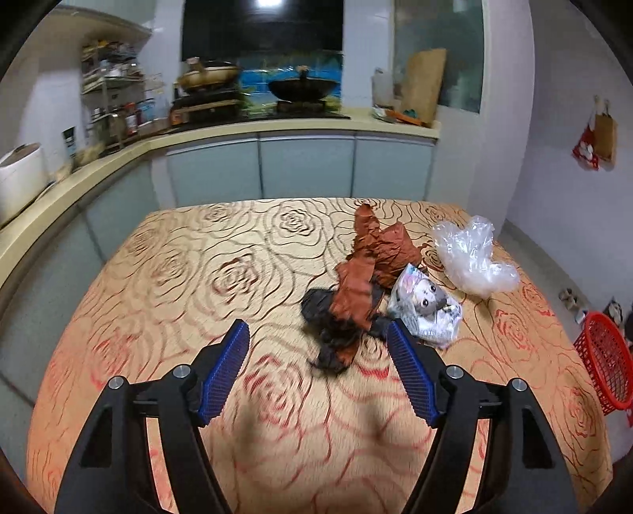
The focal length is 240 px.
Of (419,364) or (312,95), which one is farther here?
(312,95)

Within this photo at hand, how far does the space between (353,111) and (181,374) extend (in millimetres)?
1464

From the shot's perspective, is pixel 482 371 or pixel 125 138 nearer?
pixel 482 371

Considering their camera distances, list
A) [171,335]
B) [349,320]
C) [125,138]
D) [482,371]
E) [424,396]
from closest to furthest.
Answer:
1. [424,396]
2. [349,320]
3. [482,371]
4. [171,335]
5. [125,138]

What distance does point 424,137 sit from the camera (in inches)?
34.26

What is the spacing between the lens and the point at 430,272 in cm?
27.9

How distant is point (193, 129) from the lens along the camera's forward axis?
2.395ft

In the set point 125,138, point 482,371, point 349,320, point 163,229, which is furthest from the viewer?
point 125,138

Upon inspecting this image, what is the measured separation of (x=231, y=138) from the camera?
75.6 cm

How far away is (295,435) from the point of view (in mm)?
140

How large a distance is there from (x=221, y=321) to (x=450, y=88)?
3.688ft

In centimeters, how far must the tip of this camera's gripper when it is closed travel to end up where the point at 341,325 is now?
3.4

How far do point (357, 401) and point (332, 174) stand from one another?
2.886 feet

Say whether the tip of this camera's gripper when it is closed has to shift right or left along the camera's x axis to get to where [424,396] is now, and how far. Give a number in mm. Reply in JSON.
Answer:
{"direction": "right", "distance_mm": 37}

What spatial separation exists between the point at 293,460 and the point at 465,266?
0.24 meters

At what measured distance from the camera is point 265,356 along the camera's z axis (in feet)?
0.63

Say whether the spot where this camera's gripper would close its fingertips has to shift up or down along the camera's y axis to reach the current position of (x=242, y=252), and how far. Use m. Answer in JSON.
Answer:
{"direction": "up", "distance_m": 0.049}

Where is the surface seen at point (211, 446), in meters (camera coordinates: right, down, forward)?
(-0.075, 0.131, 0.125)

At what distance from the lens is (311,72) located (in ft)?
3.48

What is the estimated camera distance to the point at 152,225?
14.37 inches

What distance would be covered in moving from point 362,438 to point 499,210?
3.616ft

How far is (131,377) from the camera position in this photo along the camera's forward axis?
0.509 ft

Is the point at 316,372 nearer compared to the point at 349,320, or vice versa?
the point at 349,320

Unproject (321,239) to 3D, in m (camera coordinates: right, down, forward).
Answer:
(0.007, -0.032, 0.331)

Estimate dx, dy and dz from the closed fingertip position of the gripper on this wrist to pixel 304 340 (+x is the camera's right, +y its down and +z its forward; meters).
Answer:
(-0.010, 0.033, 0.075)

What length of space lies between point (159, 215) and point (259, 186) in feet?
1.76

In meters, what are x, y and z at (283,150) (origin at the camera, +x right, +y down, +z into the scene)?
(-0.120, -0.412, 0.821)
